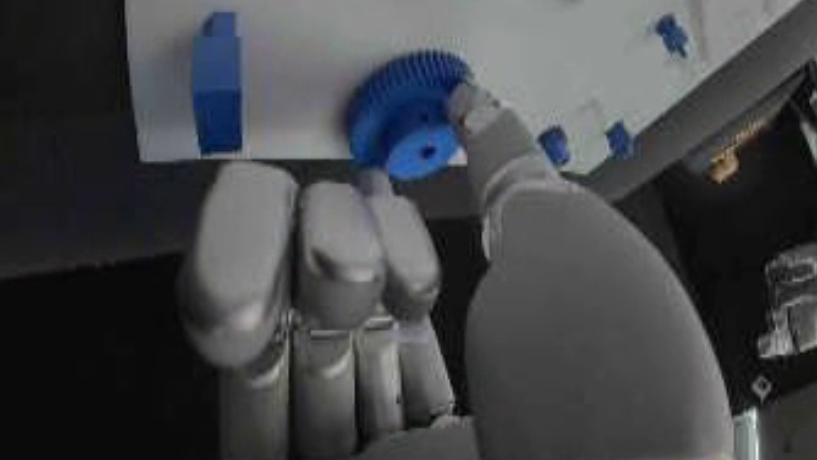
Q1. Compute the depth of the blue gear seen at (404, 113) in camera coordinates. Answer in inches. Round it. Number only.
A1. 5

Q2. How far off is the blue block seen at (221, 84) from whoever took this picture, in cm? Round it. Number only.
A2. 6

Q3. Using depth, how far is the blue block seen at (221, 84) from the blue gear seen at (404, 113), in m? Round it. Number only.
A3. 0.07

